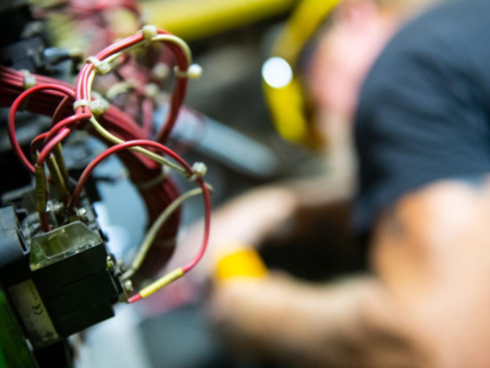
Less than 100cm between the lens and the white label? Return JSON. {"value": true}
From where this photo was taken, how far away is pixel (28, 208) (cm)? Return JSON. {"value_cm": 53.2}
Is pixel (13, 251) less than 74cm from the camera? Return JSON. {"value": true}
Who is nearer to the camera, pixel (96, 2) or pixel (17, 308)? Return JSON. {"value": "pixel (17, 308)"}
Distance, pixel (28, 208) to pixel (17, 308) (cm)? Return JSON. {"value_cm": 7.6}
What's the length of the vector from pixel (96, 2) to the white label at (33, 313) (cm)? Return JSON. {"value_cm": 32.1}
